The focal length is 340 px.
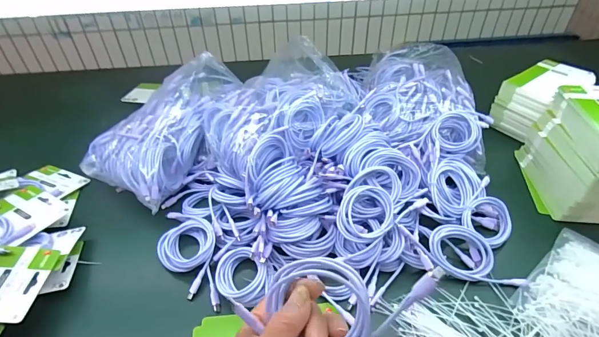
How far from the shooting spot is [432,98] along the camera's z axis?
0.652 meters

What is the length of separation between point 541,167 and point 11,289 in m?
0.830

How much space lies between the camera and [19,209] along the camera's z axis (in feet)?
1.755

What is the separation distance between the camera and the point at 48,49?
677mm

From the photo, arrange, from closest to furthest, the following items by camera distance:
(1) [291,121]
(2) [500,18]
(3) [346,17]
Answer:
(1) [291,121] < (3) [346,17] < (2) [500,18]

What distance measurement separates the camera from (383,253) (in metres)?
0.479

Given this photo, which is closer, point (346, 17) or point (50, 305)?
point (50, 305)

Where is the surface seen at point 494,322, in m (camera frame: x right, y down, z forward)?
(0.241, 0.190, 0.421)

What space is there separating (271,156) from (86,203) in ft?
1.167

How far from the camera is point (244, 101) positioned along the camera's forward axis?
0.632m

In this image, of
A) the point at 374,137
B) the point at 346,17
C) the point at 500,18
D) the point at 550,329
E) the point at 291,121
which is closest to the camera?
the point at 550,329

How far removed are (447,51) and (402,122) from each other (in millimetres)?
313

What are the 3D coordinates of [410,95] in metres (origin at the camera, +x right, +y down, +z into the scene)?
(0.218, -0.144, 0.670)

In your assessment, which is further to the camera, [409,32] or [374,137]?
[409,32]

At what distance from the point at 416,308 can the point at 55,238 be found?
534mm

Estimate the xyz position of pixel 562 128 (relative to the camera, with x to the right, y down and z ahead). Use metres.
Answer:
(0.433, -0.065, 0.562)

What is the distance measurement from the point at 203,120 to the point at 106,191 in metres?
0.228

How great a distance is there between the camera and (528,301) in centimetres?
44.2

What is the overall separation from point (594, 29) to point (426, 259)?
5.871 feet

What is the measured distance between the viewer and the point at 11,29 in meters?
0.636

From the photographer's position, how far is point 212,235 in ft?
1.683

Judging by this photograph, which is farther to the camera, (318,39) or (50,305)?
(318,39)

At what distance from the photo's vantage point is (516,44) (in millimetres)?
1439
